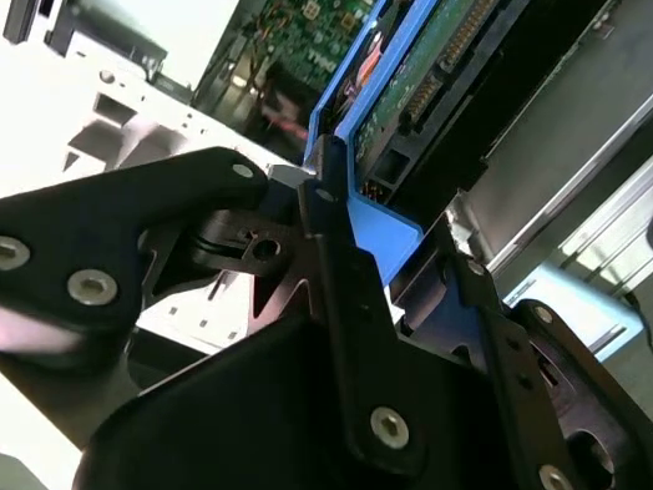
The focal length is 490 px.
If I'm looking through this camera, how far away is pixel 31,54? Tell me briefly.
Roughly 27.4 cm from the viewpoint.
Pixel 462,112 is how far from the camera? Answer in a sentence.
The depth is 12.3 cm.
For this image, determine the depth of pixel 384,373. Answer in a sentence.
It's about 7.5 cm away.
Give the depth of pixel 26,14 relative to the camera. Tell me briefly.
Around 25.9 cm.
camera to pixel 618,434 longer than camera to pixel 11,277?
yes
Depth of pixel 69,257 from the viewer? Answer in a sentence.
It's about 7.1 cm away.
